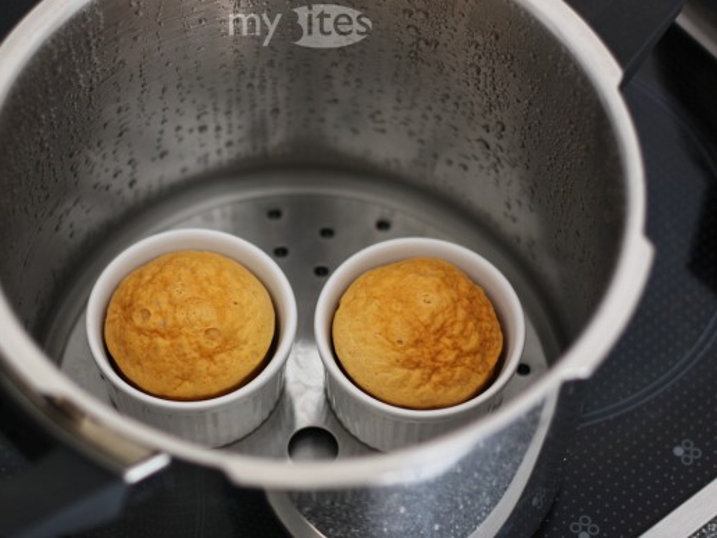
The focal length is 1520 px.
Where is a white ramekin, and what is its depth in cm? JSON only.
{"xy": [209, 410], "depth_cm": 58.9}
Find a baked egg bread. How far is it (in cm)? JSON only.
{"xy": [189, 325], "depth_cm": 59.5}
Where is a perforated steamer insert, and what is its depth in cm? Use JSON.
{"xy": [309, 257], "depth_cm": 67.7}
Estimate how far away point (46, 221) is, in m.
0.61
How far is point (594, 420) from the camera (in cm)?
63.9
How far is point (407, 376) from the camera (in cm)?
58.9
